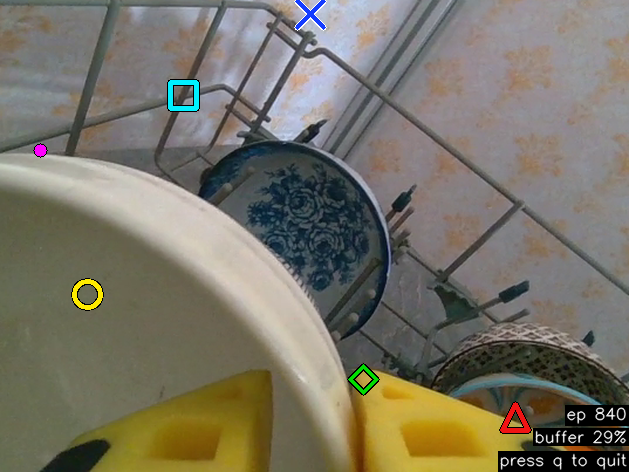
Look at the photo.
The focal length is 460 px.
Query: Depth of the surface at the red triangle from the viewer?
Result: The camera is 236 mm from the surface at the red triangle.
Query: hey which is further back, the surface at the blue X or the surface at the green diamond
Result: The surface at the blue X is further away.
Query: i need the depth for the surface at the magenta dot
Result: It's roughly 336 mm from the lens.
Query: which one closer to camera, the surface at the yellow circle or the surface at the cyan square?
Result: the surface at the yellow circle
